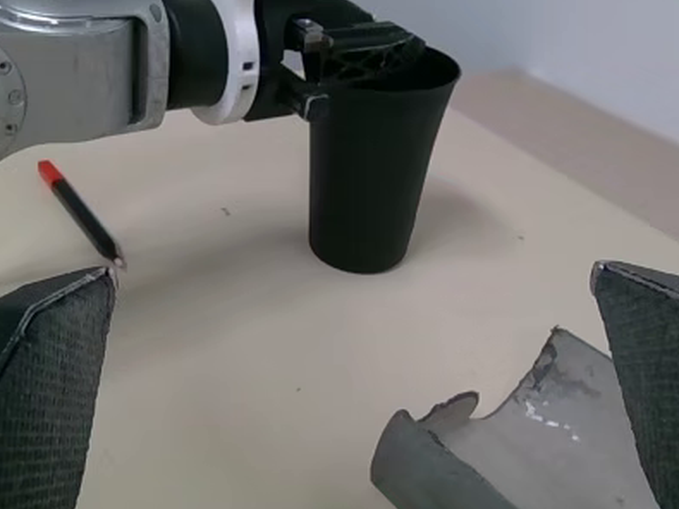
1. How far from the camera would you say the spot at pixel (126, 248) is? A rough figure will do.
I'd say 39 cm.
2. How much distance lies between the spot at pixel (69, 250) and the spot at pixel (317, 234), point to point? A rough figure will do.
Just about 14 cm.
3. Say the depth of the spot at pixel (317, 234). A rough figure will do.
40 cm from the camera.
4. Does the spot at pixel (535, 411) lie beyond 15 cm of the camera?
yes
